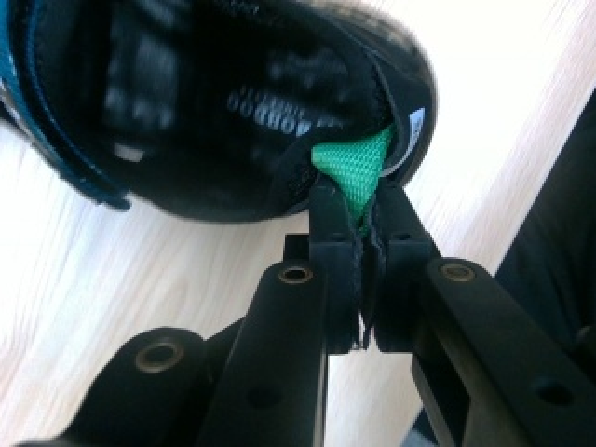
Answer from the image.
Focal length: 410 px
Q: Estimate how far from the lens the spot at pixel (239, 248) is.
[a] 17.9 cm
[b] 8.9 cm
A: a
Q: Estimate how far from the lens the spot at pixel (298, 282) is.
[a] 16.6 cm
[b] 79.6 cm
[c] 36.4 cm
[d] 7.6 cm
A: d
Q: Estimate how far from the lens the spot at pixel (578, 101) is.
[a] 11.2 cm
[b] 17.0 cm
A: b
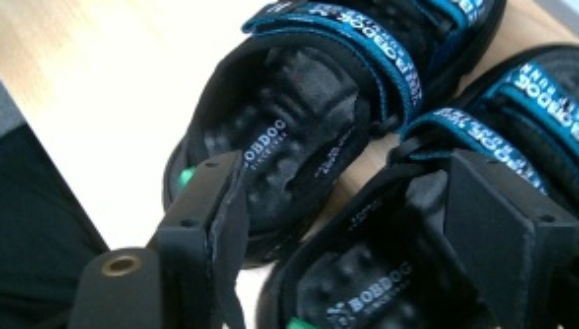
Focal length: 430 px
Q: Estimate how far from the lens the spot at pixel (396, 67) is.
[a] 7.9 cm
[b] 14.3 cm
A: b
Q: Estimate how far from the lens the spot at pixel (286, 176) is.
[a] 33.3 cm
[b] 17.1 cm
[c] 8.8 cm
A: b
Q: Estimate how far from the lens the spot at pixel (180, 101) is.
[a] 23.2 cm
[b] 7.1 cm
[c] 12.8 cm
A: a
